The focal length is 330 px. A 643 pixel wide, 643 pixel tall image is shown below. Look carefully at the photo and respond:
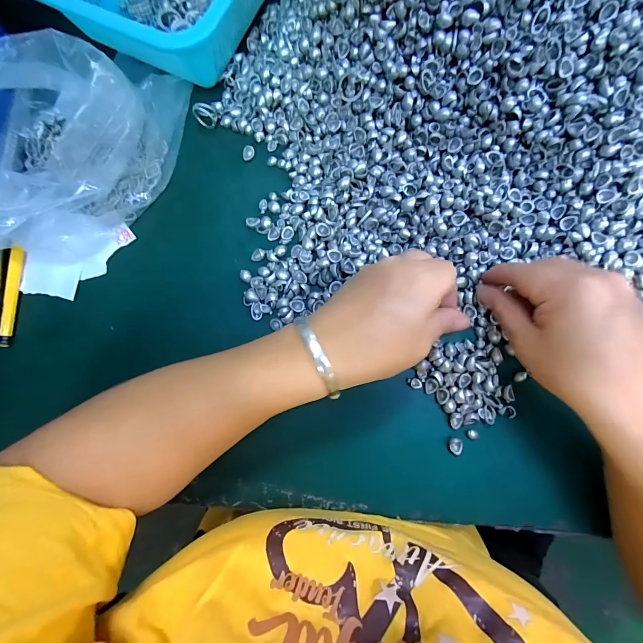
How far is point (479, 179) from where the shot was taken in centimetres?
26.9

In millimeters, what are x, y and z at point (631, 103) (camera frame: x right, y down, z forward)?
(225, -159, 242)

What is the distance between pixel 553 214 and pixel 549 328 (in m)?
0.125

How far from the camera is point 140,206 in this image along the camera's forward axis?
29.6cm

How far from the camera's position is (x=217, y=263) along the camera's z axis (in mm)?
289

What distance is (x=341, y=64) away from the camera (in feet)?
0.915

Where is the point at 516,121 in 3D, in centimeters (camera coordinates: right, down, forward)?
(15.1, -15.5, 25.9)

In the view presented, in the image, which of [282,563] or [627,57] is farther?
[627,57]

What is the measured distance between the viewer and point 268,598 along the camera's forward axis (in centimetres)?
15.6

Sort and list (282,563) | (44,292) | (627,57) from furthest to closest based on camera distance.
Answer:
(44,292) → (627,57) → (282,563)

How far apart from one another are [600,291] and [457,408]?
4.85 inches

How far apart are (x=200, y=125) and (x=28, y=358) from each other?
0.255m

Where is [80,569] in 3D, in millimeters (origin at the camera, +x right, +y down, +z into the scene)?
(-111, 114, 153)

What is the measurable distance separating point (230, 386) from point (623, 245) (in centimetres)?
30.8

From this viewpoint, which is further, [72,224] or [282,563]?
[72,224]

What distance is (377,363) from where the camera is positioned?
0.189 meters

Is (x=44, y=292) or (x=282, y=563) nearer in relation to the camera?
(x=282, y=563)

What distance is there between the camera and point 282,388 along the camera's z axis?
0.194 m

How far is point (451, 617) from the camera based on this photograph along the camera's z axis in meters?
0.174

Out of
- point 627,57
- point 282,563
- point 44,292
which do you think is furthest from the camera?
point 44,292

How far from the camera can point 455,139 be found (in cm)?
27.1

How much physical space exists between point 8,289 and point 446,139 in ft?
1.293

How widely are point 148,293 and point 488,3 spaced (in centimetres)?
34.6
